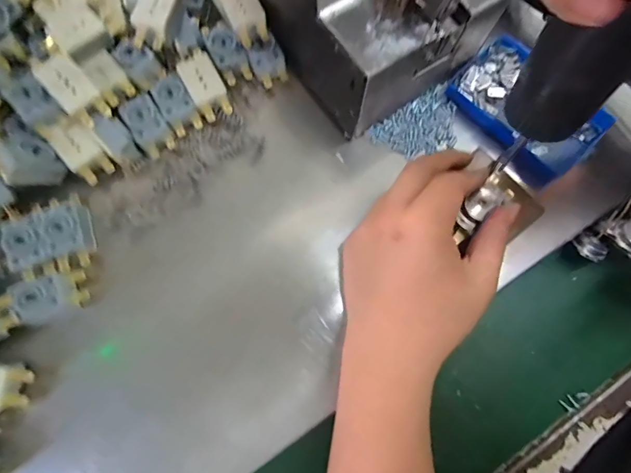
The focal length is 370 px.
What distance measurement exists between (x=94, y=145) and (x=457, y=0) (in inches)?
10.72

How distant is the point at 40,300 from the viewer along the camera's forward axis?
0.247 metres

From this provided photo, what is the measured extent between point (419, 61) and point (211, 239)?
289 millimetres

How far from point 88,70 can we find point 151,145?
0.078 m

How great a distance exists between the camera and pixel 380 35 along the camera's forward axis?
226 millimetres

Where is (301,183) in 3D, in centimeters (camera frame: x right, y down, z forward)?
(-1.8, -6.6, 45.6)

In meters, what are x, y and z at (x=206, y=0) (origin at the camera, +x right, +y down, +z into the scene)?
(-0.093, -0.200, 0.311)

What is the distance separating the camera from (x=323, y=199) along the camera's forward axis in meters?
0.462

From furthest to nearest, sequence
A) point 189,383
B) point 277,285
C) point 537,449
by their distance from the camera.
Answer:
point 277,285
point 189,383
point 537,449

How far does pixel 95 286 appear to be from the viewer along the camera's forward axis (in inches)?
10.99

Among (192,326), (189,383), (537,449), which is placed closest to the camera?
(537,449)

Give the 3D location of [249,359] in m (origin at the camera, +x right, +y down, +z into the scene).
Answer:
(-0.070, 0.129, 0.383)

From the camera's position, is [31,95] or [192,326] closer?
[31,95]

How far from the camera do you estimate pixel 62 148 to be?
269 mm

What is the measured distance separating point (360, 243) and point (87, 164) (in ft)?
0.701

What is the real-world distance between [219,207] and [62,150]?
0.182 m

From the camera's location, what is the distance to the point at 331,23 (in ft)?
0.743

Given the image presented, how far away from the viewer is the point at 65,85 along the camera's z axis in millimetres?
256

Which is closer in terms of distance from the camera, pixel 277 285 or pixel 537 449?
pixel 537 449

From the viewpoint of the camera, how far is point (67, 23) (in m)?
0.278

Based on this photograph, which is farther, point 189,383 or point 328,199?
point 328,199

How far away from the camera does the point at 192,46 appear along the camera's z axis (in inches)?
11.50

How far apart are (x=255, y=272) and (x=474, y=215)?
0.892ft
